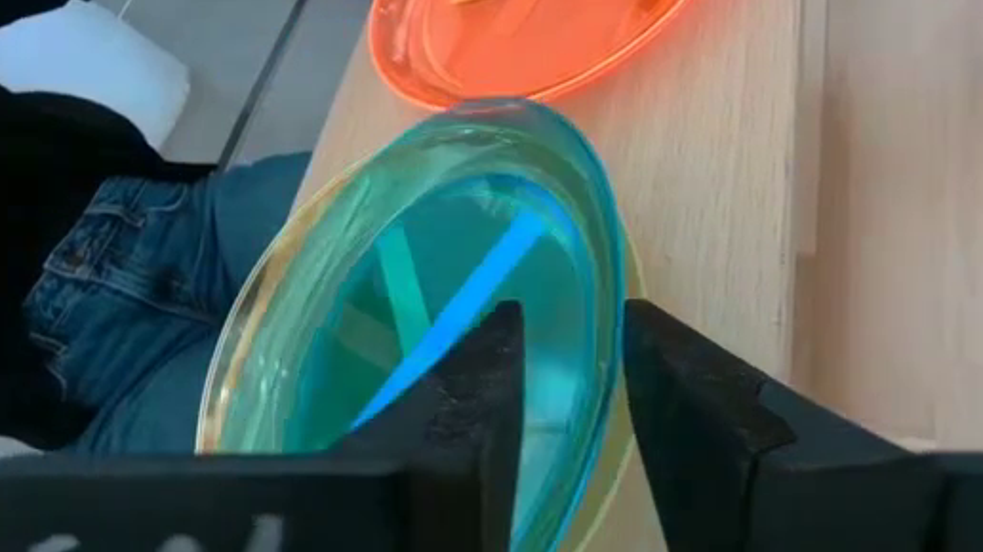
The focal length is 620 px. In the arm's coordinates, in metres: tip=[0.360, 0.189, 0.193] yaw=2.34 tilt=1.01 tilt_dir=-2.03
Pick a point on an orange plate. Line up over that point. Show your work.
Orange plate: pixel (490, 29)
Spot straight below the gripper: (774, 484)
Offset right in the image ≈ -0.051 m
Offset up in the image ≈ 0.149 m
Image right, in the arm's axes = (cos(yaw), sin(yaw)) = (cos(2.34), sin(2.34)) = (-0.696, 0.718)
Image up, in the arm's axes = (-sin(yaw), cos(yaw)) = (-0.718, -0.696)
Move = offset right · image right + offset up · image up = -0.051 · (-0.696, 0.718) + 0.149 · (-0.718, -0.696) = (-0.071, -0.140) m
Goal = tip + move = (0.360, 0.189) + (-0.071, -0.140) = (0.289, 0.049) m
Distance to move = √((-0.071)² + (-0.140)²) = 0.157 m
Lined up to begin with (within 0.02 m)? 0.157 ≥ 0.02, so no
